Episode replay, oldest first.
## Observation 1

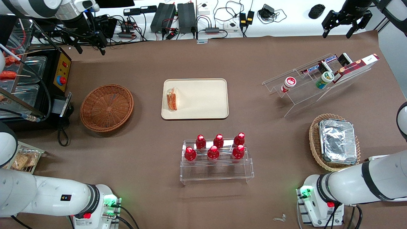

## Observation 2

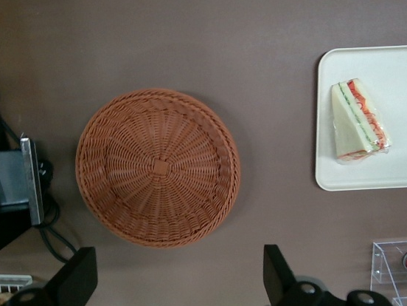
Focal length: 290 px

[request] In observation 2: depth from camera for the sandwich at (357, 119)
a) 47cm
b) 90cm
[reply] a) 47cm
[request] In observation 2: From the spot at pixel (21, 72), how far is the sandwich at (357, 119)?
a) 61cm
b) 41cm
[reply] a) 61cm
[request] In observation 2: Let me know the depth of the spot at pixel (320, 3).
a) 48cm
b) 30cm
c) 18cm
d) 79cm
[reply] a) 48cm
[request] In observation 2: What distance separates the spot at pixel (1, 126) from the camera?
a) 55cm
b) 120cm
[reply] a) 55cm
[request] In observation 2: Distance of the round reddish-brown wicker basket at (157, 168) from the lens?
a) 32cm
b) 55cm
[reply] b) 55cm
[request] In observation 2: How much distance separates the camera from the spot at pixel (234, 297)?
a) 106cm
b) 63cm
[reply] b) 63cm
